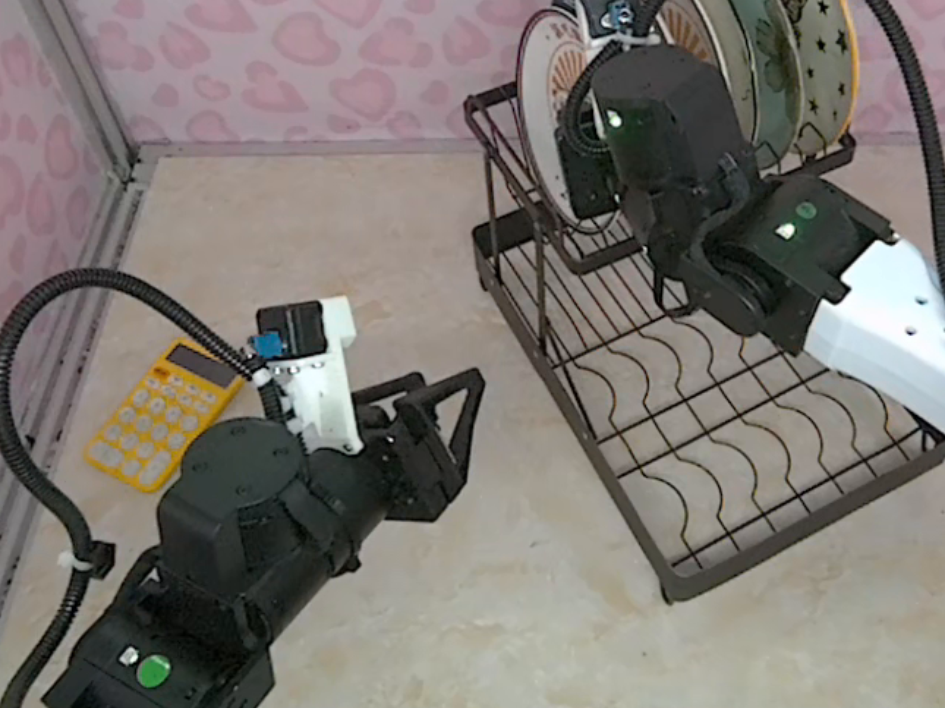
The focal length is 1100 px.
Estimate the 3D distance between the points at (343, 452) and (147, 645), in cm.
14.6
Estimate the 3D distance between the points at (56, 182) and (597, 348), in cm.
59.9
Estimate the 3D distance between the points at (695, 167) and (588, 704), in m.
0.495
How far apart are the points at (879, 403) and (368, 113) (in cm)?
63.7
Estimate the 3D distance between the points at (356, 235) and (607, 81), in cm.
65.2
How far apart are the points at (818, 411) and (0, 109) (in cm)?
82.5
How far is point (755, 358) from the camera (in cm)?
102.1
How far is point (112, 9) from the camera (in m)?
1.128
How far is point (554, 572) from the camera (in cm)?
91.7
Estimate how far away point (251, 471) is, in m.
0.530
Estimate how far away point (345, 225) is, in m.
1.177
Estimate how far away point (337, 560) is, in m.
0.610
